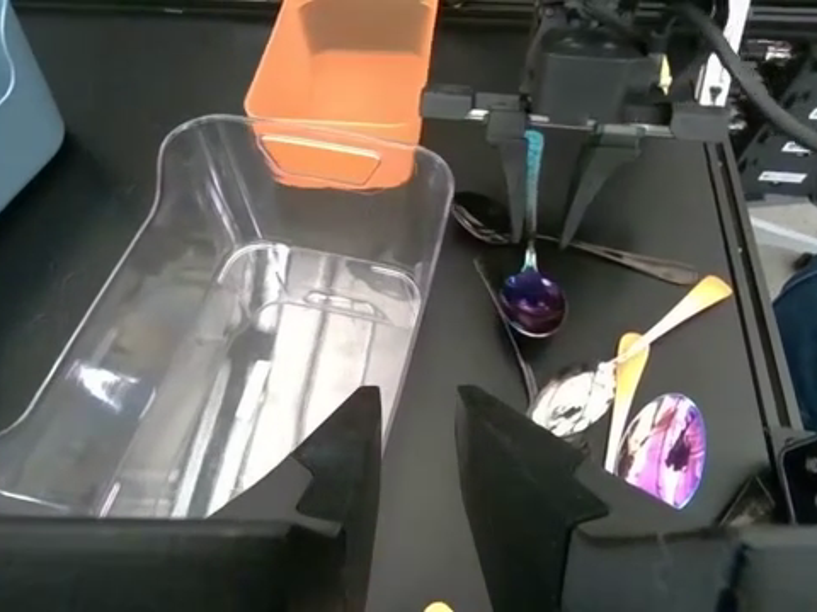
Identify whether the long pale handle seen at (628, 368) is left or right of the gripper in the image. right
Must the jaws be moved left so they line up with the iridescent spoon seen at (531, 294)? no
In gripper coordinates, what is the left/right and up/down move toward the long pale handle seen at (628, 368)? right by 155 mm, down by 95 mm
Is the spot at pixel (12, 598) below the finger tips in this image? yes
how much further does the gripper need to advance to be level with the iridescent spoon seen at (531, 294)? ~236 mm
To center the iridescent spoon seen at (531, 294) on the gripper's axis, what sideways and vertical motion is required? right by 95 mm, down by 54 mm
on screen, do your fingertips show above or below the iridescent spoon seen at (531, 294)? below
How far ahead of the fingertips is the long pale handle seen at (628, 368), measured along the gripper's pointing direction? ~215 mm
